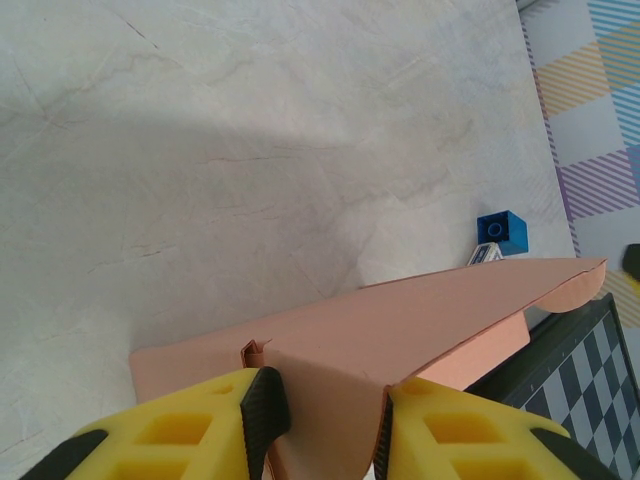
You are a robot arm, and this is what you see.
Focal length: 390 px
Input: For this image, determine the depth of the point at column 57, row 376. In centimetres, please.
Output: Around 15.1 cm.
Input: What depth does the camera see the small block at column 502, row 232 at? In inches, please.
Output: Around 14.6 in.
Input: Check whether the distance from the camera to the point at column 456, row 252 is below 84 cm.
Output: Yes.
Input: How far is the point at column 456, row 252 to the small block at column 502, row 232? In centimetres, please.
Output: Around 5.6 cm.
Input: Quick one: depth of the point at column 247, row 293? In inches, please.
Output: Around 8.3 in.
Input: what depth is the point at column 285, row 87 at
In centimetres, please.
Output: Around 25.8 cm.
